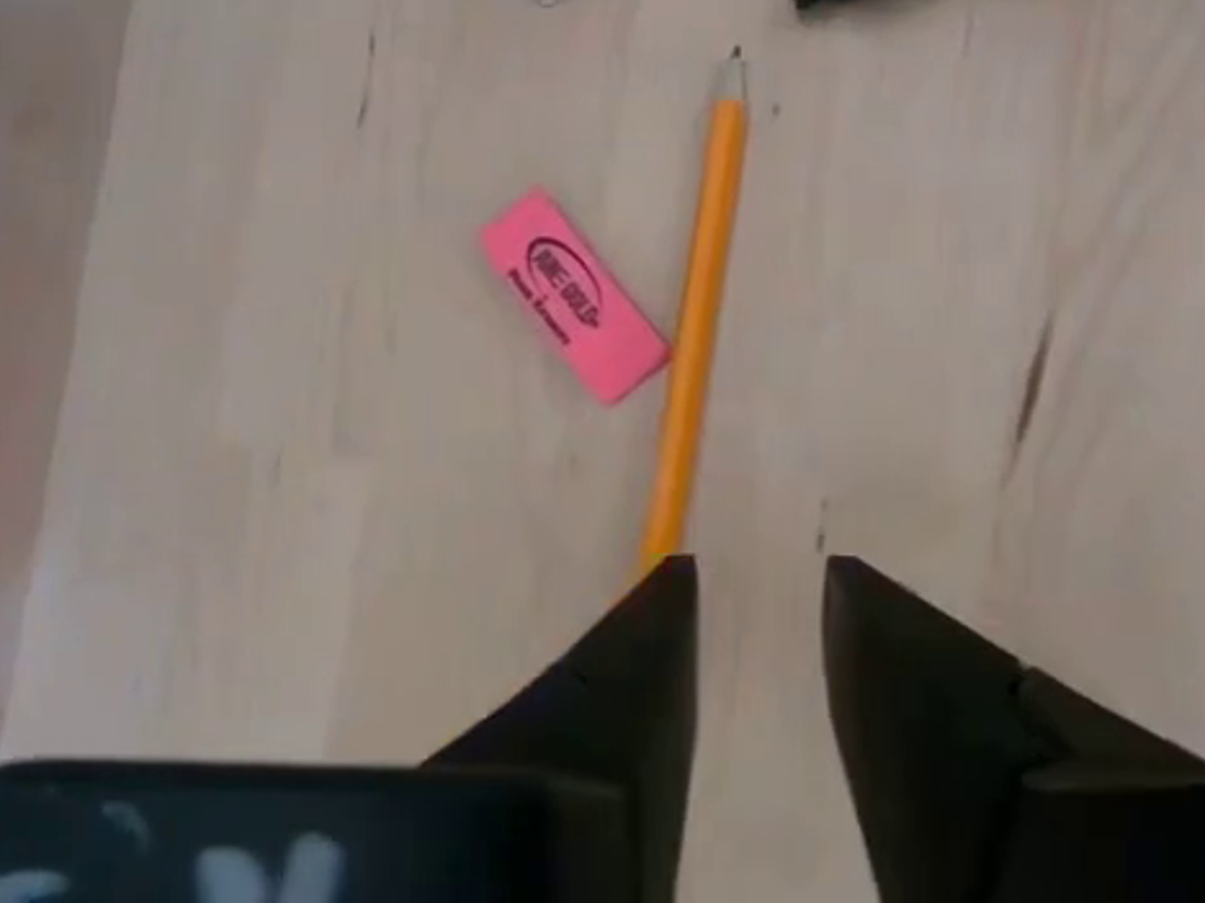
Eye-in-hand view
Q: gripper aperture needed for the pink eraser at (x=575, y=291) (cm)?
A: 1.9 cm or so.
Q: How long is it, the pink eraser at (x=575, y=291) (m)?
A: It comes to about 0.050 m.
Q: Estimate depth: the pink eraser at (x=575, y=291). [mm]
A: Depth: 185 mm.
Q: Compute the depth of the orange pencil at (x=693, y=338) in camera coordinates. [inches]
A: Approximately 7.1 in.
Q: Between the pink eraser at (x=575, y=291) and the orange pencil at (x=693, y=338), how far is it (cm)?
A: Around 2.8 cm.
